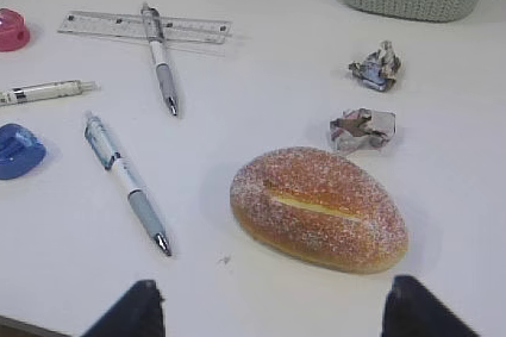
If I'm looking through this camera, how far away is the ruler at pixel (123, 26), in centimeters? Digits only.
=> 52.7
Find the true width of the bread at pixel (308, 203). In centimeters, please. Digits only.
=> 6.5
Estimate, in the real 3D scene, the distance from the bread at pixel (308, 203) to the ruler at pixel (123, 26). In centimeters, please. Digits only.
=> 28.6
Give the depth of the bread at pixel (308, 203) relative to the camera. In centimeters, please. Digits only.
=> 33.8
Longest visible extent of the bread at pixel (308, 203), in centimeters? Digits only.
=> 11.1
